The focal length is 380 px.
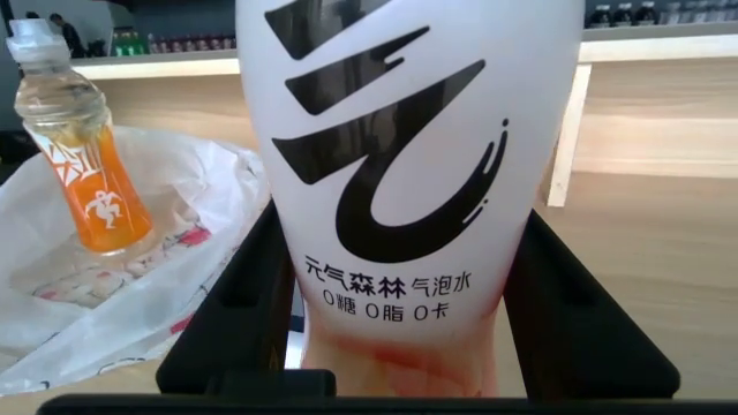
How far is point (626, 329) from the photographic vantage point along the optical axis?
0.239 ft

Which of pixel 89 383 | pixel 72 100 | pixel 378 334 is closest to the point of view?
pixel 378 334

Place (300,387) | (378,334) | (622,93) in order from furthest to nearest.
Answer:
(622,93), (378,334), (300,387)

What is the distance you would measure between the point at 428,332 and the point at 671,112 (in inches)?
20.07

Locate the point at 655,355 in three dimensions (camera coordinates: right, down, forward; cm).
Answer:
(5.1, 2.6, 6.8)

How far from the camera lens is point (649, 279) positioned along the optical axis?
1.075 ft

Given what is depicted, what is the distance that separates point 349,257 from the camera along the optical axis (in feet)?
0.263

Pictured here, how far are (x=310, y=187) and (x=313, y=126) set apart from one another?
13 millimetres

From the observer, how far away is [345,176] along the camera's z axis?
0.070 metres

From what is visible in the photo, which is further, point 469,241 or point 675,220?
point 675,220

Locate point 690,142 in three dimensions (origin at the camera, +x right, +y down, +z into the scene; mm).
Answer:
(383, -78, 454)

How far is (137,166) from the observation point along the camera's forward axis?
0.463m

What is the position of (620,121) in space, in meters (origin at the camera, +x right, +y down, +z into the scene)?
(0.306, -0.104, 0.461)

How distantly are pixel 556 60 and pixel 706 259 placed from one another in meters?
0.395

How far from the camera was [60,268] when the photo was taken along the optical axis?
1.339 ft

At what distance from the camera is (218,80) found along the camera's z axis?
23.84 inches

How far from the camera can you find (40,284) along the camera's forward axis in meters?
0.386

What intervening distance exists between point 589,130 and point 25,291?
645 millimetres

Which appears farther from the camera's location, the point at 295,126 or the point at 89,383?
the point at 89,383

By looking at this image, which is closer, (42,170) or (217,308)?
(217,308)

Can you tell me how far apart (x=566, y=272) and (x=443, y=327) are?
0.031 metres

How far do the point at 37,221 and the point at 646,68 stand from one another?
0.681 metres

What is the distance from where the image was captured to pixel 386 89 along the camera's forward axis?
2.39 inches
